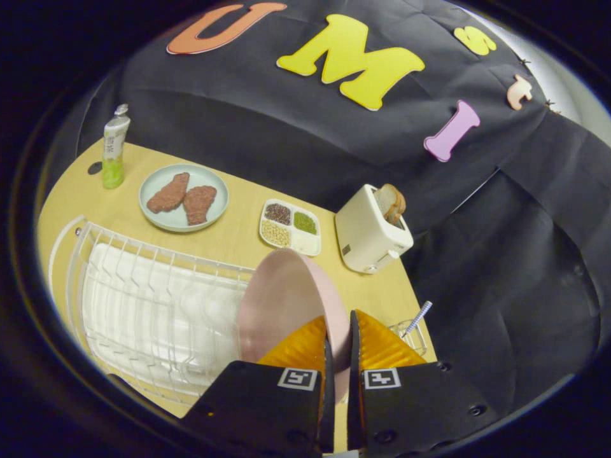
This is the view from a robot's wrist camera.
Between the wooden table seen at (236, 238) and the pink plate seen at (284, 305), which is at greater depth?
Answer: That's the wooden table.
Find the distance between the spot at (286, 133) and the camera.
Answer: Roughly 53.4 cm.
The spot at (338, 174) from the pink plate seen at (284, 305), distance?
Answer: About 55.2 cm apart.
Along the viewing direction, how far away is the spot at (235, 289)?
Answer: 33.7 cm from the camera.
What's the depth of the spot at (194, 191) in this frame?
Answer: 42.9 cm, roughly.
